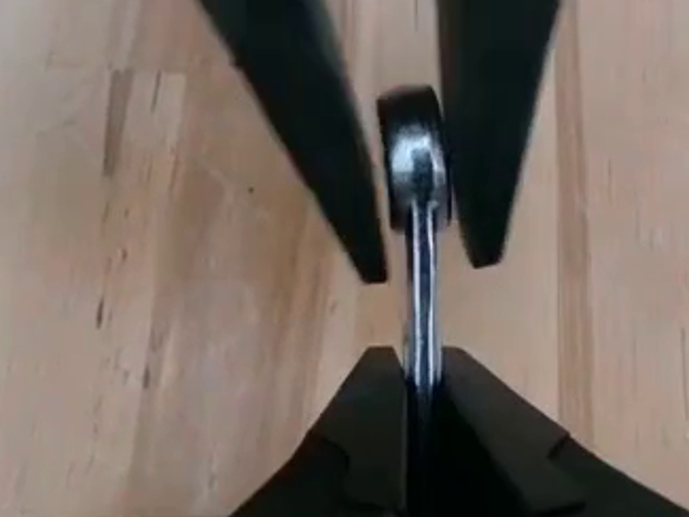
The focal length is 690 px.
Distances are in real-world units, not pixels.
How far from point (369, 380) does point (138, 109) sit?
0.102 m

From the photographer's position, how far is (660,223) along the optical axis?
156 mm

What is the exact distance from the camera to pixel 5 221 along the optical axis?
0.154m

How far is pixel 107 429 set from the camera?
0.466 ft

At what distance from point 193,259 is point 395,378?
75 mm

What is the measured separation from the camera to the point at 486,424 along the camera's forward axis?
0.252 ft

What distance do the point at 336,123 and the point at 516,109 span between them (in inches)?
0.85

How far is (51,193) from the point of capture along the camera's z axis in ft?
0.513

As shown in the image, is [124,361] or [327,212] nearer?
[327,212]

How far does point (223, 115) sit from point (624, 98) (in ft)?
0.317

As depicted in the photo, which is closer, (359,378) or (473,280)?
(359,378)

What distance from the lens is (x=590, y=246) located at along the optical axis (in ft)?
0.507

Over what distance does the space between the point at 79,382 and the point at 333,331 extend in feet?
0.179

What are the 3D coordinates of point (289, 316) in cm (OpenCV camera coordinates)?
(-1.2, 1.3, 14.9)

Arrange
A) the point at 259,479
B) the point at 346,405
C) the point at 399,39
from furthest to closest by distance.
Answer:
the point at 399,39 > the point at 259,479 > the point at 346,405

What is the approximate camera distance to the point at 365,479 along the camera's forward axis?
0.210 ft

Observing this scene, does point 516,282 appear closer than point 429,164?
No

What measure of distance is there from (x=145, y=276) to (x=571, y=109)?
0.107m

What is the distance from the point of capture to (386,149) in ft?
0.301

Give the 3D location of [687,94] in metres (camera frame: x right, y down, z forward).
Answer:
(0.084, -0.040, 0.166)

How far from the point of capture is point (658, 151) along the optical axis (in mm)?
162

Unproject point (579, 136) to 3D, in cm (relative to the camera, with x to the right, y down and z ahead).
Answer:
(5.6, -2.9, 16.2)

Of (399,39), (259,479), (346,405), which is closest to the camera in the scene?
(346,405)
